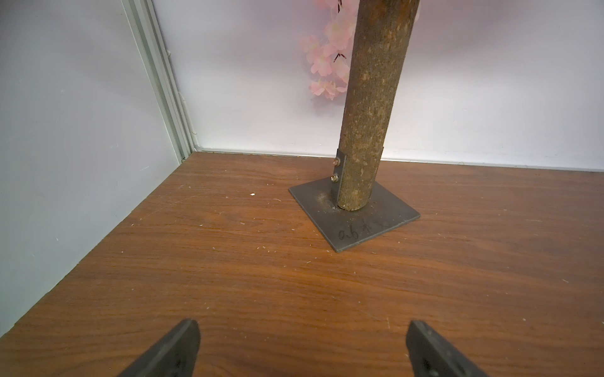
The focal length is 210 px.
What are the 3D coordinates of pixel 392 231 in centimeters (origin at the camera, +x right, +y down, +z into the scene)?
(11.8, 3.8, 27.7)

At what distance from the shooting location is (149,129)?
384 mm

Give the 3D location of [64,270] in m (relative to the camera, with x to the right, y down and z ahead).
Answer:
(-0.291, 0.080, 0.258)

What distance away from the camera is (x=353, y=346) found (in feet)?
0.569

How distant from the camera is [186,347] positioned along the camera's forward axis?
0.078m

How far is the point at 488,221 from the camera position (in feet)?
0.975

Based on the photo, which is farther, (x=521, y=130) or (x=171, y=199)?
(x=521, y=130)

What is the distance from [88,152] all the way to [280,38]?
0.334 m

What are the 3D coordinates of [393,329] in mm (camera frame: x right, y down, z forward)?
(79, 104, 184)

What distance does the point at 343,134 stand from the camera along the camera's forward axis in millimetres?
258

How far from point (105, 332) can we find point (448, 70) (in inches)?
22.84

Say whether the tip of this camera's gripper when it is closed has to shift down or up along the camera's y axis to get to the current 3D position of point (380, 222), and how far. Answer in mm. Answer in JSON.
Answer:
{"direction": "up", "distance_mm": 23}

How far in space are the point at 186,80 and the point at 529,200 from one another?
63.9 centimetres

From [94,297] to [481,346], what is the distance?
13.96 inches

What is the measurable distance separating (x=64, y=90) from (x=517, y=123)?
73.9 centimetres

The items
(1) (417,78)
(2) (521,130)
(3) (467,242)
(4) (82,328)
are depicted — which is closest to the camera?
(4) (82,328)

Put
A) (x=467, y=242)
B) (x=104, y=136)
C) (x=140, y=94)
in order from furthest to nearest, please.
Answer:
(x=140, y=94) > (x=104, y=136) > (x=467, y=242)

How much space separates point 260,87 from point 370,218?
0.316m

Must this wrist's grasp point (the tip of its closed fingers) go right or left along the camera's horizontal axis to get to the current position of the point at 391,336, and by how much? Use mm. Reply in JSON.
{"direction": "right", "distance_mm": 76}

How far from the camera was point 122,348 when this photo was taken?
0.565ft

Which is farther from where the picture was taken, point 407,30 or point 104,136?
point 104,136

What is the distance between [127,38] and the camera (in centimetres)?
33.3

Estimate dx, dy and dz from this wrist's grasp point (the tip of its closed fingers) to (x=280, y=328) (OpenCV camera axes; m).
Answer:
(-0.019, 0.054, 0.089)

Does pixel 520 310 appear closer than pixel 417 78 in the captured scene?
Yes

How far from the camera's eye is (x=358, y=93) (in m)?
0.220

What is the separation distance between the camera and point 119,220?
332 millimetres

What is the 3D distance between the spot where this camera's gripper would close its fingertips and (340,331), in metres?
0.108
